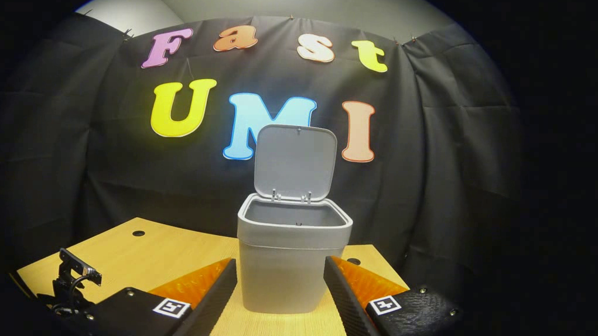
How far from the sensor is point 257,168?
0.437m

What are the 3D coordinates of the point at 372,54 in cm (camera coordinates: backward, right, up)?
(-74.4, 40.0, 68.5)

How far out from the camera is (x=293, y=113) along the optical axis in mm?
694

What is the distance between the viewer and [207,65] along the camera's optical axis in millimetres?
614

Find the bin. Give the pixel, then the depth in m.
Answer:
(291,240), 0.264 m

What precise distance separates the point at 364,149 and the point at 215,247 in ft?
2.405

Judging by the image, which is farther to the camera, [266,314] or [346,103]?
[346,103]

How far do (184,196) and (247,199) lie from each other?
42.5cm

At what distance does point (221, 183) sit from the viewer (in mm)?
659

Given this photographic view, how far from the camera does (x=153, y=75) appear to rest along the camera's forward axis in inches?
21.44

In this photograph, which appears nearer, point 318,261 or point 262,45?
point 318,261

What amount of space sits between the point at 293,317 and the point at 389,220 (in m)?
0.665

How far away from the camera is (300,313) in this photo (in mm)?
302

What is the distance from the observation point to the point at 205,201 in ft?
2.129

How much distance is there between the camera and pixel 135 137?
0.554 m

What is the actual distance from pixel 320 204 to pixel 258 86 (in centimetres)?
56.9

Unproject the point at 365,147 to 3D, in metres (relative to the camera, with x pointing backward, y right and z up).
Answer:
(-0.759, 0.286, 0.104)

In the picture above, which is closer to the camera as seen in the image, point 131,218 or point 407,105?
point 131,218
